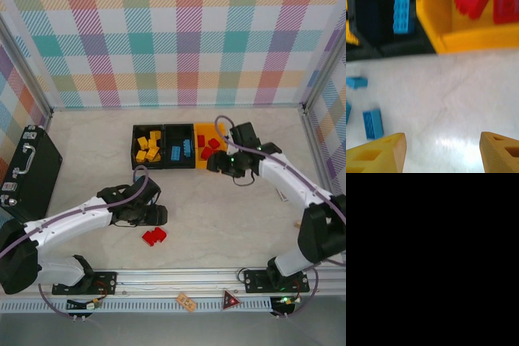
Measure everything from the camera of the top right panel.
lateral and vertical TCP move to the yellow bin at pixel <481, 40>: right by 5 centimetres, then up by 5 centimetres
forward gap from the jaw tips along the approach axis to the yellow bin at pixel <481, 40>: 11 centimetres
